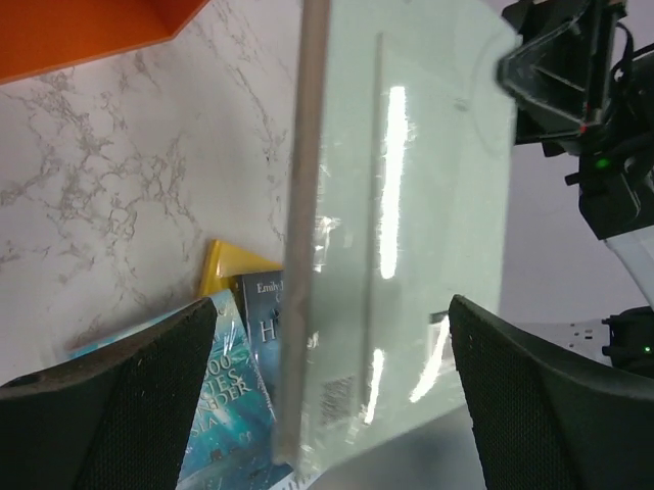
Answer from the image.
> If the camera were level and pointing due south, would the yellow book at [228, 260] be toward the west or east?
east
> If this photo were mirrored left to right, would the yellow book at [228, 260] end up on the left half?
no
